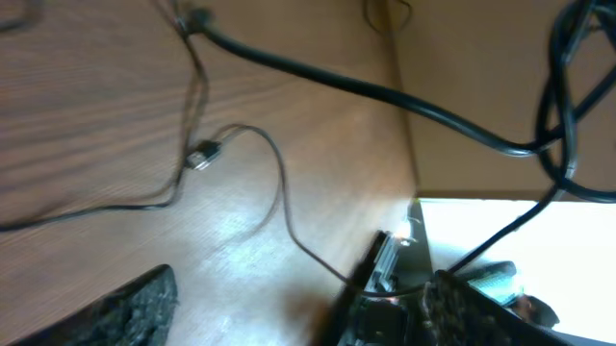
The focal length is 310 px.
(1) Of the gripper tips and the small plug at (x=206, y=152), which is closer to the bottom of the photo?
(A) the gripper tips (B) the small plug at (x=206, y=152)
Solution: A
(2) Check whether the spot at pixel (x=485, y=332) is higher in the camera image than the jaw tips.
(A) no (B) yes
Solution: A
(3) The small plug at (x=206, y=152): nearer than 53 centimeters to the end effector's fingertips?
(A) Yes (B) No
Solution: A
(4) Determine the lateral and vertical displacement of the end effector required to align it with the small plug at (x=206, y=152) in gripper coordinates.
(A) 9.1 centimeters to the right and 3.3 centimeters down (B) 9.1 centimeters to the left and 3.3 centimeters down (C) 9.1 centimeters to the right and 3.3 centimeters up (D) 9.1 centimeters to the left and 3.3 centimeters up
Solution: B
